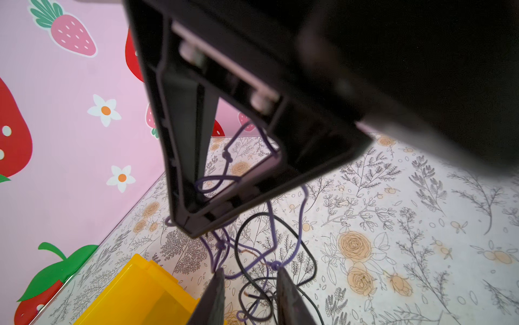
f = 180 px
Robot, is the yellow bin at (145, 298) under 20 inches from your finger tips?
Yes.
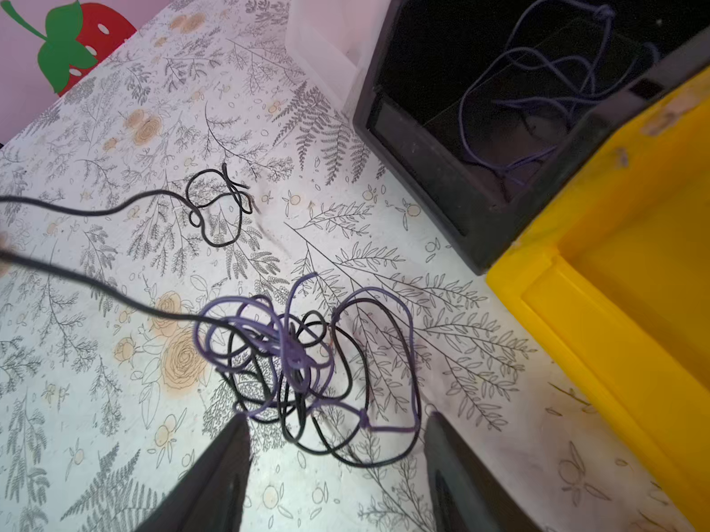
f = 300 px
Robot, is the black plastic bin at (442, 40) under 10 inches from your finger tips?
Yes.
